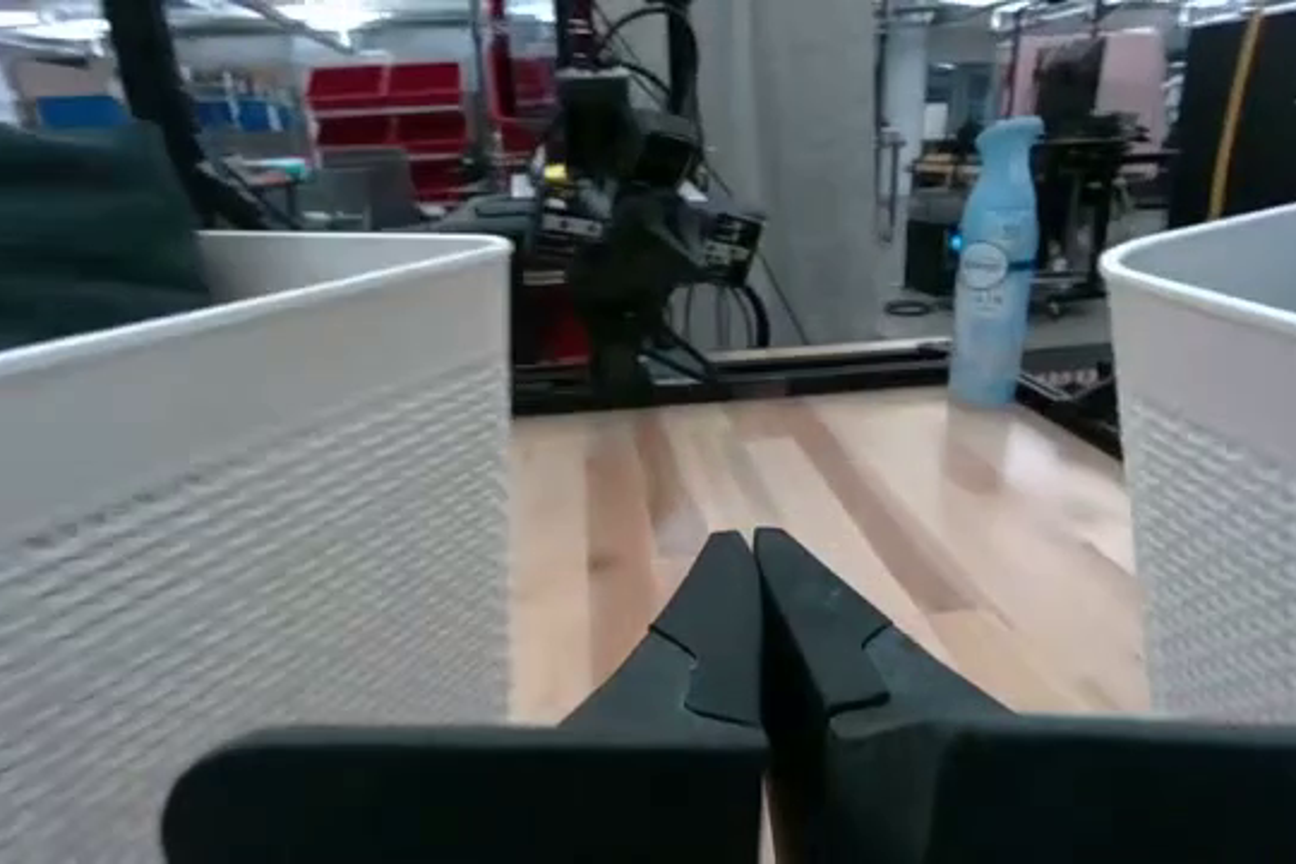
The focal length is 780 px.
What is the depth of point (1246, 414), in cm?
13.8
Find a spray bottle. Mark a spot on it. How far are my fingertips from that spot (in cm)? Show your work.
Where the fingertips would meet: pixel (736, 571), depth: about 10.9 cm
Spray bottle: pixel (999, 224), depth: about 65.0 cm
Forward = object depth - fingertip depth = 65.0 - 10.9 = 54.1 cm
Right of the fingertips: about 27.4 cm
Down from the fingertips: about -19.8 cm
Total distance = sqrt(forward^2 + right^2 + down^2) = sqrt(54.1^2 + 27.4^2 + (-19.8)^2) = 63.8 cm
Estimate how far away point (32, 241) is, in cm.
20.1
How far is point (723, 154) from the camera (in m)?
2.29
